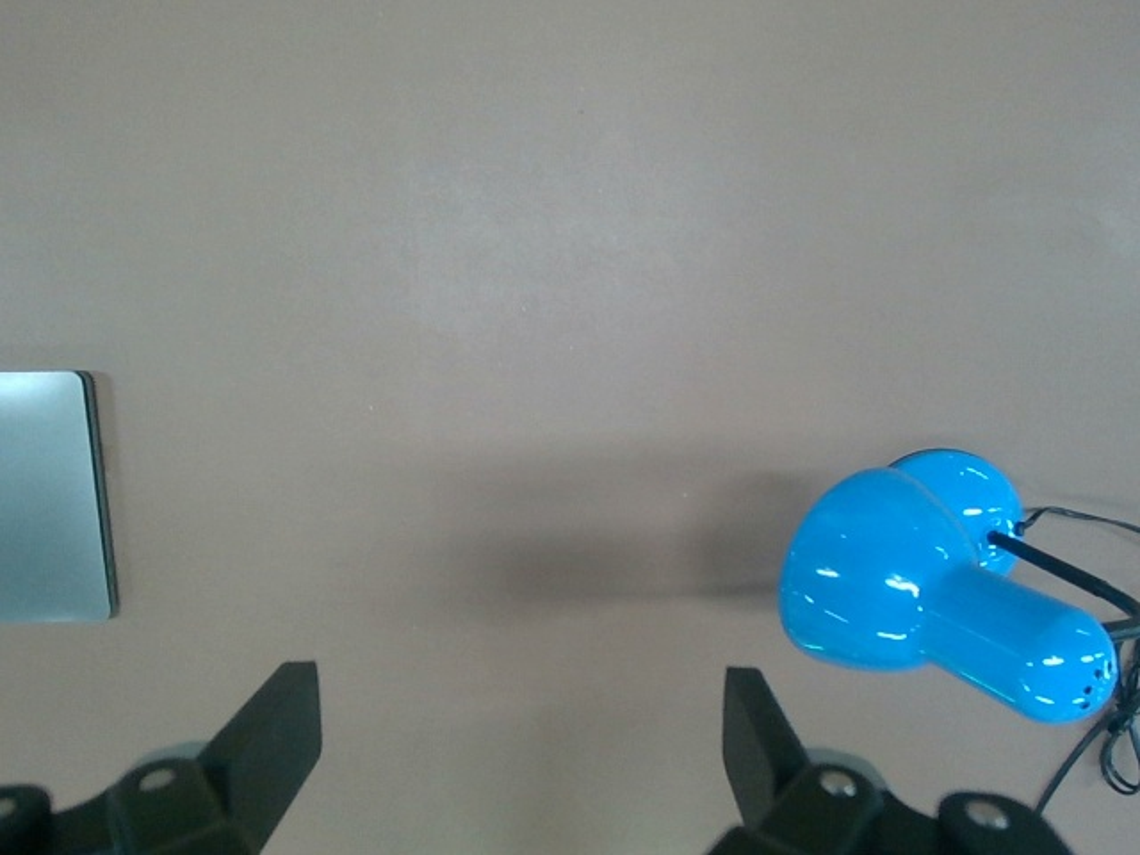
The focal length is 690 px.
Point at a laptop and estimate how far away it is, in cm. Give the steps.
Position in the image: (50, 496)
Edges: (57, 371), (57, 620)
Size in the image = 620 - 371 = 249 px
True size ≈ 21.1 cm
Distance from the camera = focal length · true size / size in the image = 690 · 21.1 / 249 = 58.5 cm
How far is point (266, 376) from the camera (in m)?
0.559
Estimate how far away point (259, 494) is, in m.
0.573
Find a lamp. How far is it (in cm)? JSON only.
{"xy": [944, 578], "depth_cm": 32.8}
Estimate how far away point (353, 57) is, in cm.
52.5
